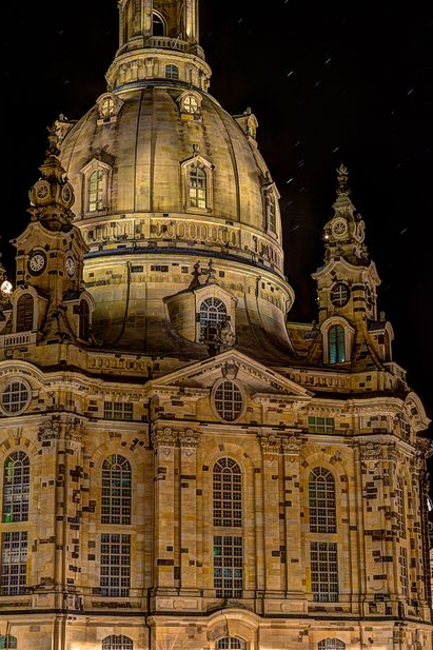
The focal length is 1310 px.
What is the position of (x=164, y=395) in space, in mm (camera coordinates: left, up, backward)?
(2983, -4076, -75514)

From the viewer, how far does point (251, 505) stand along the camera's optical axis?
7690cm

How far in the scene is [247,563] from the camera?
2998 inches

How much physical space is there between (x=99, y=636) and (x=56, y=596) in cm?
376

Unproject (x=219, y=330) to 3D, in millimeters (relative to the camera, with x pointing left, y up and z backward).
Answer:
(-189, -325, -79263)

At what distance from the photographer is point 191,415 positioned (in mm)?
75989

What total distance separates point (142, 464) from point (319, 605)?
44.2 feet

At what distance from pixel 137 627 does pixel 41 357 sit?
16.1 metres

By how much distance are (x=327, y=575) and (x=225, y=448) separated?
32.8 ft

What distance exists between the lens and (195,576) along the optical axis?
2926 inches

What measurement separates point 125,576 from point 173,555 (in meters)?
3.09

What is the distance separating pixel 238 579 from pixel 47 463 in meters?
13.2

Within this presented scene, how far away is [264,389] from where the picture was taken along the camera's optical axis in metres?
78.0

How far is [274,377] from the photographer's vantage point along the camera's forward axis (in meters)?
77.9

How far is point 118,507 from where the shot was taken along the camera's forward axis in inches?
2964

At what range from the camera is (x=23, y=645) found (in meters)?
70.9

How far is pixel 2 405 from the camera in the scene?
75.4m

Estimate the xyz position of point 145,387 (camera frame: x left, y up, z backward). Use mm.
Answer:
(4117, -3627, -76209)
